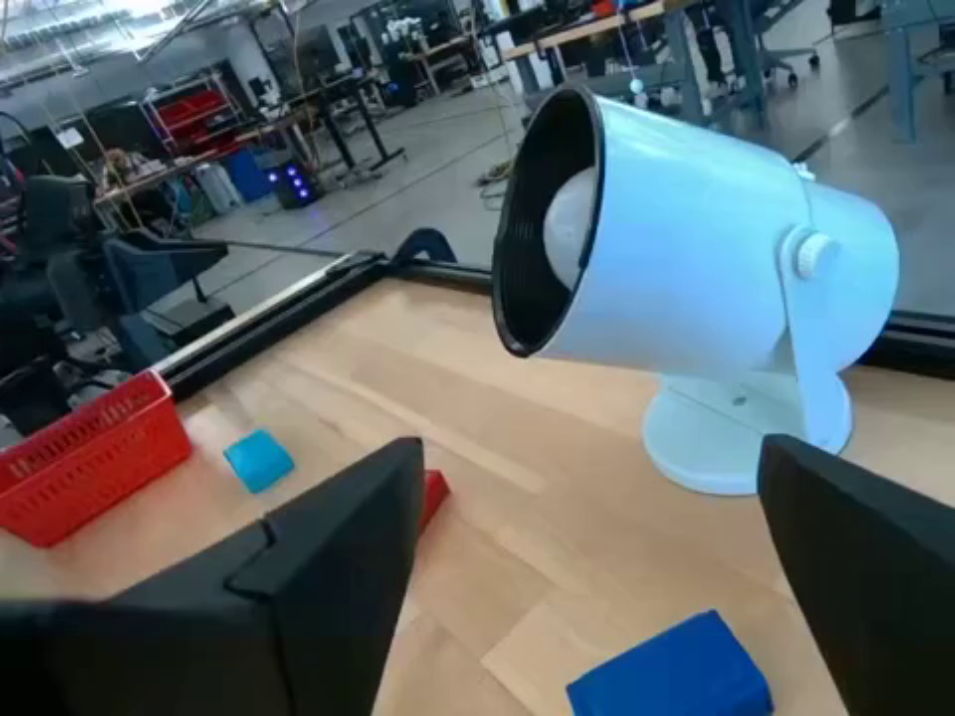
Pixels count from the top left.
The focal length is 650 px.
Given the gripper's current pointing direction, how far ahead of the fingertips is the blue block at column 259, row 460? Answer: 30.8 centimetres
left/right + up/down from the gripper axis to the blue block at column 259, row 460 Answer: 21.1 centimetres to the left / 17.8 centimetres down
